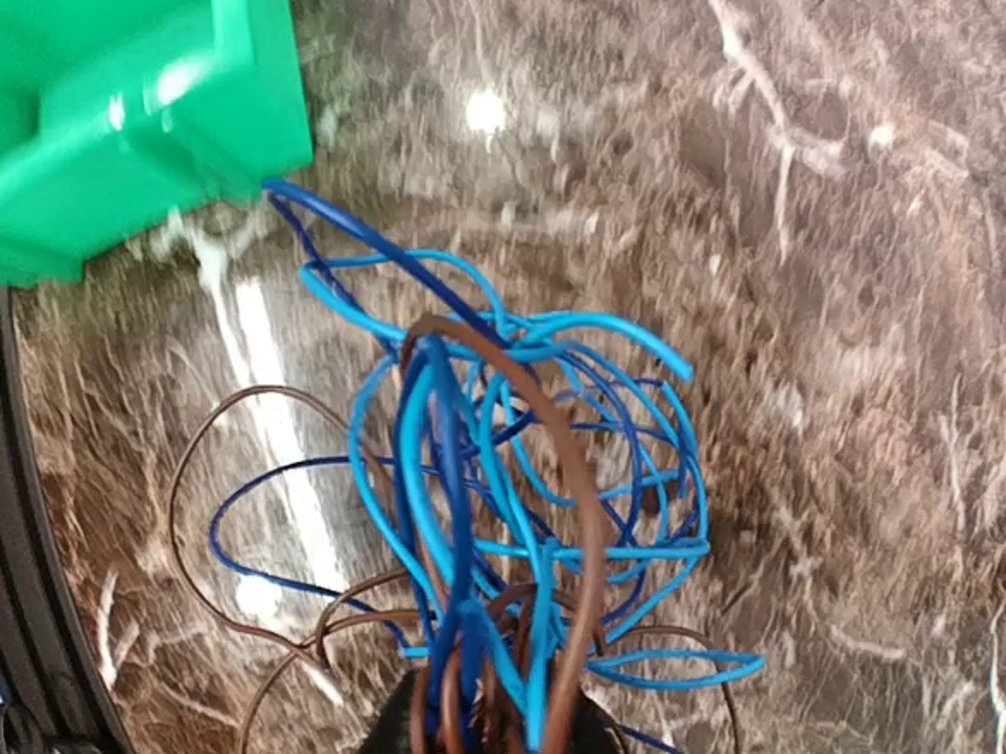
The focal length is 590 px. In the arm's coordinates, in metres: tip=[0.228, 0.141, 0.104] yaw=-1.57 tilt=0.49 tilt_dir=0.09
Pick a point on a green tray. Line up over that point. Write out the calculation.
Green tray: pixel (121, 102)
Going straight down, the gripper lands at: (502, 564)
Offset right in the image ~ -0.096 m
Offset up in the image ~ 0.129 m
Image right, in the arm's axes = (cos(yaw), sin(yaw)) = (cos(-1.57), sin(-1.57)) = (0.001, -1.000)
Image up, in the arm's axes = (-sin(yaw), cos(yaw)) = (1.000, 0.001)
Move = offset right * image right + offset up * image up = -0.096 * (0.001, -1.000) + 0.129 * (1.000, 0.001) = (0.129, 0.096) m
Target = tip + move = (0.228, 0.141) + (0.129, 0.096) = (0.357, 0.237) m
Distance to move = sqrt(0.129**2 + 0.096**2) = 0.161 m
Lined up before the move (within 0.02 m)? 0.161 >= 0.02, so no
